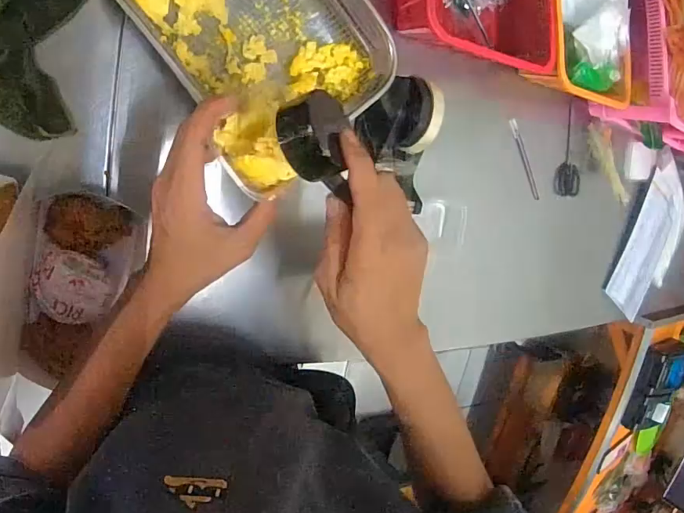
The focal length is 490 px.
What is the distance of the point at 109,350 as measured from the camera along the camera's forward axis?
33.0 centimetres

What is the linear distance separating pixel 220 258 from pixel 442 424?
0.229 m

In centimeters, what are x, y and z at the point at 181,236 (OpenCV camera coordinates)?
(-11.1, -1.4, 32.3)

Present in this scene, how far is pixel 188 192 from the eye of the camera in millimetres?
312

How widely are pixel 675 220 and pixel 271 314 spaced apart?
3.304ft

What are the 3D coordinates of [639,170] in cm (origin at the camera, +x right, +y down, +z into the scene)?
(60.4, -14.8, 81.9)

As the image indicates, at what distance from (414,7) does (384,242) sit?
0.334 m

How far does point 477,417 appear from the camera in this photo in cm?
198.3

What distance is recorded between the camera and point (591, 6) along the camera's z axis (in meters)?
0.578

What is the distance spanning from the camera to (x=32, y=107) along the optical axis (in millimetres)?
379

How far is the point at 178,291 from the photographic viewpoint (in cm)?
33.8

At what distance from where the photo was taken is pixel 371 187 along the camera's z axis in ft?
0.990

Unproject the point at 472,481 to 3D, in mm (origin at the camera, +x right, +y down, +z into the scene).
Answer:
(125, 197, 387)

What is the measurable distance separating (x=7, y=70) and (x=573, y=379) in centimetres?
179.0

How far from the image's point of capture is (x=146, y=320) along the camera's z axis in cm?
33.9

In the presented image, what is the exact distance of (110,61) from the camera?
418mm
